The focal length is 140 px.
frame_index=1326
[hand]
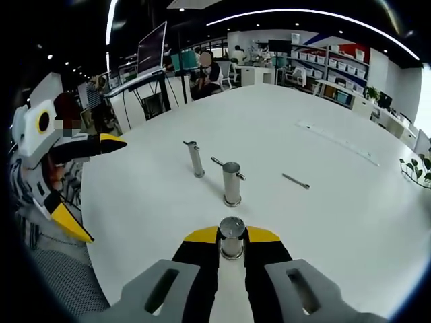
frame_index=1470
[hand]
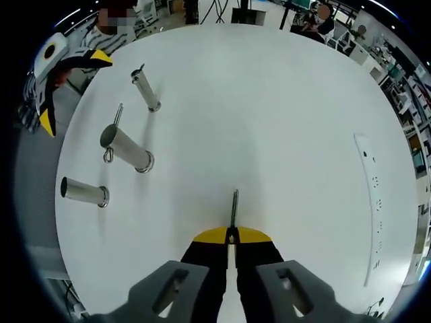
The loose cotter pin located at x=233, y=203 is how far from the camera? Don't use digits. Thirteen centimetres
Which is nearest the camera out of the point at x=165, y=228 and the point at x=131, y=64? The point at x=165, y=228
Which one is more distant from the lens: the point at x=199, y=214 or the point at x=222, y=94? The point at x=222, y=94
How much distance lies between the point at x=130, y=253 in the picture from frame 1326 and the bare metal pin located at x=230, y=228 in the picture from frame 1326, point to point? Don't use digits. Fifteen centimetres
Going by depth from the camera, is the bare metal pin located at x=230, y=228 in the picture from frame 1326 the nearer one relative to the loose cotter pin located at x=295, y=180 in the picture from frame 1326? Yes
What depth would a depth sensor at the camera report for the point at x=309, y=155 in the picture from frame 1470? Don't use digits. Fifteen centimetres
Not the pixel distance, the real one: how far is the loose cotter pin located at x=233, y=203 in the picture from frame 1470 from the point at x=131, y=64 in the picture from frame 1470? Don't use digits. Thirty-five centimetres
